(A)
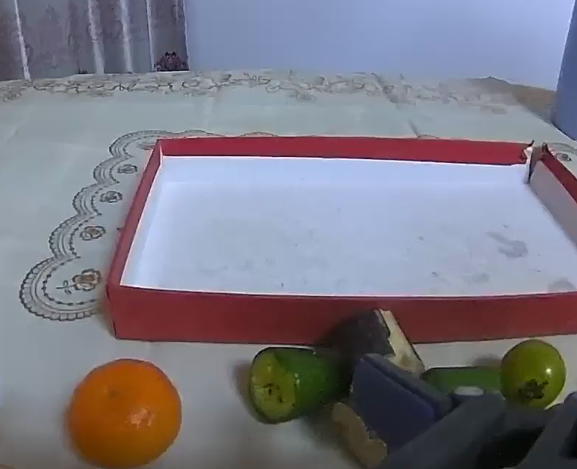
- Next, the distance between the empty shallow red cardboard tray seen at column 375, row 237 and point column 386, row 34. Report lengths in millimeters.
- Approx. 966 mm.
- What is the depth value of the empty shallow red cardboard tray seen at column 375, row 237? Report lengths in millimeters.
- Approx. 353 mm.
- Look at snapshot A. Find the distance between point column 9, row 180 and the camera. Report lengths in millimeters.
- Approx. 406 mm.
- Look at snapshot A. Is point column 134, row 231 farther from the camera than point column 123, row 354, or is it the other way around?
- Point column 134, row 231.
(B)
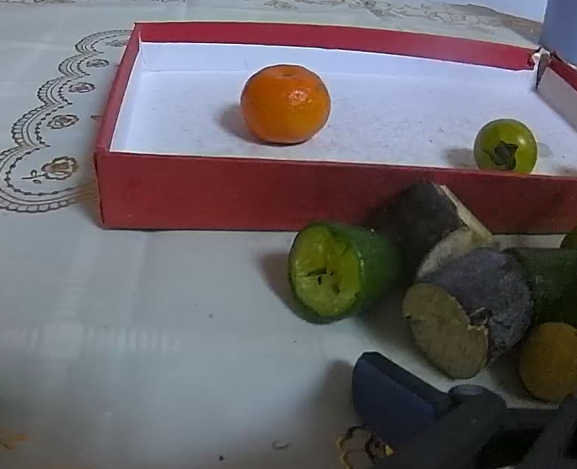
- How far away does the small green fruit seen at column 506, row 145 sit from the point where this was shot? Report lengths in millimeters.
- Approx. 251 mm.
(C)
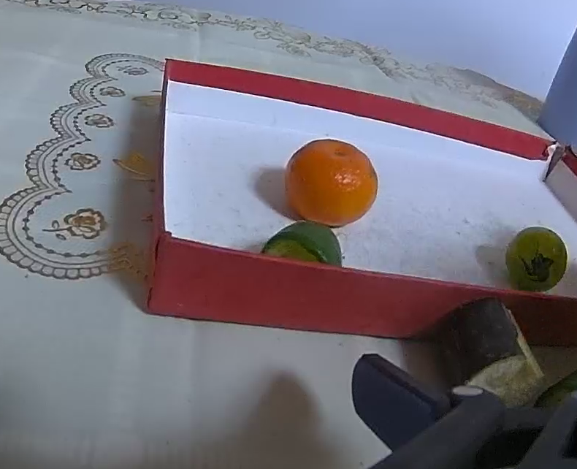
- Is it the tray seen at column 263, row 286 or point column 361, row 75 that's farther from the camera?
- Point column 361, row 75.
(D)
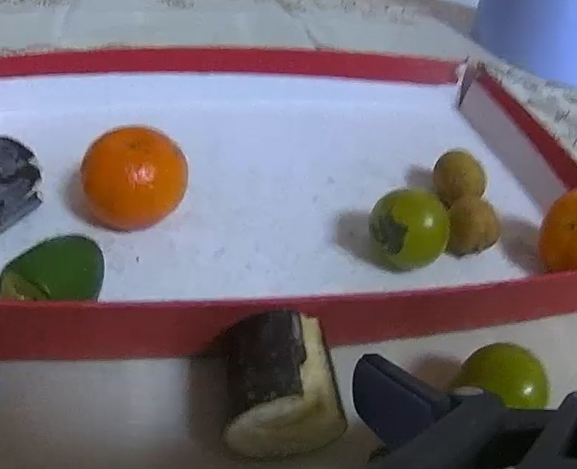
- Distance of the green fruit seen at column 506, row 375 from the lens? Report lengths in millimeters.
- Approx. 157 mm.
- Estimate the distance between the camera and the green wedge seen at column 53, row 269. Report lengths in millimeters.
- Approx. 156 mm.
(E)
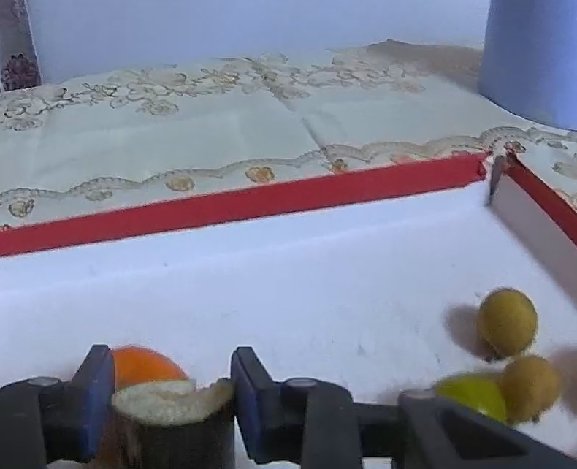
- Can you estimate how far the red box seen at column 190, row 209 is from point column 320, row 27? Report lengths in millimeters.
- Approx. 894 mm.
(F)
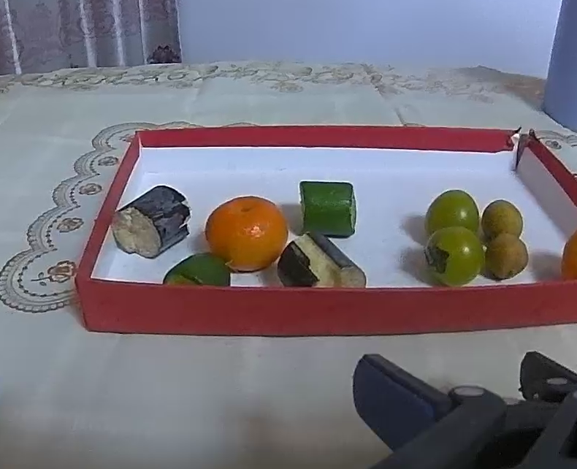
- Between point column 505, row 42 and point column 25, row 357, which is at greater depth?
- Point column 505, row 42.
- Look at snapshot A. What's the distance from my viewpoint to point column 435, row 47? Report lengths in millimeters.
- Approx. 1163 mm.
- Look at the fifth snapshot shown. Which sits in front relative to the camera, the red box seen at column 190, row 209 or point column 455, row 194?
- The red box seen at column 190, row 209.
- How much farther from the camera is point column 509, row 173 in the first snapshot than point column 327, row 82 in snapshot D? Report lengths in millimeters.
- 102 mm.
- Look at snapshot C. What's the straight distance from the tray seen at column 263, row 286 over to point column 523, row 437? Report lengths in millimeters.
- Approx. 108 mm.
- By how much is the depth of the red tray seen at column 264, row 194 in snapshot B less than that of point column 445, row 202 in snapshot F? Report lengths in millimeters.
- 120 mm.
